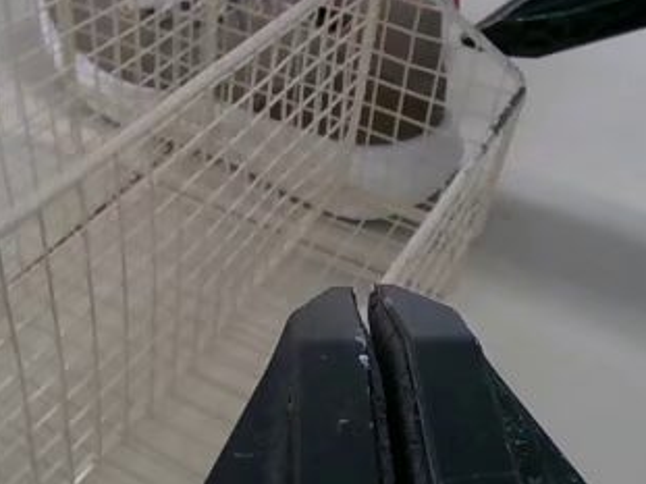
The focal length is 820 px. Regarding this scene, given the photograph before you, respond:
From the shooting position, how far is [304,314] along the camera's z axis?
0.085 meters

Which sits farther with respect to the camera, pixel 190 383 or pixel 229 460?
pixel 190 383

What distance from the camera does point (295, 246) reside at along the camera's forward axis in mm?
387

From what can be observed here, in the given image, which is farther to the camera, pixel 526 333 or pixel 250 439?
pixel 526 333

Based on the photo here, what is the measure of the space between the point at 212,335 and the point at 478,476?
283 mm

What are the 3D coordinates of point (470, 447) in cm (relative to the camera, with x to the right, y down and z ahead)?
(1.2, 1.6, 6.6)

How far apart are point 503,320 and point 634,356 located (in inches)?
2.33

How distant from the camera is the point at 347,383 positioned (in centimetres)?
7.2

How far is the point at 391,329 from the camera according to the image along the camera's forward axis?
0.263 feet

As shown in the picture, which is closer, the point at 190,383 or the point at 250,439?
the point at 250,439

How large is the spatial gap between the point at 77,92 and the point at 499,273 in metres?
0.227

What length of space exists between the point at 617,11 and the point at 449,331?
0.282 m

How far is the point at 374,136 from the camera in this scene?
1.272 ft

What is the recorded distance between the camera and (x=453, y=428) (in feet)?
0.220

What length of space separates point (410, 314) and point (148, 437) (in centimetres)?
24.2

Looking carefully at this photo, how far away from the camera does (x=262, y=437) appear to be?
7.0 cm

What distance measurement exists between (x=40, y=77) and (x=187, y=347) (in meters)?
0.209

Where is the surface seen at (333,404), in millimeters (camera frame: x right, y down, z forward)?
(1, 14, 70)

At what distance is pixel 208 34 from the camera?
37.4cm

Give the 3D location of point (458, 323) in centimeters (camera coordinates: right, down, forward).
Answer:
(1.3, 0.8, 8.0)

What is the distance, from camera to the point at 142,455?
297mm
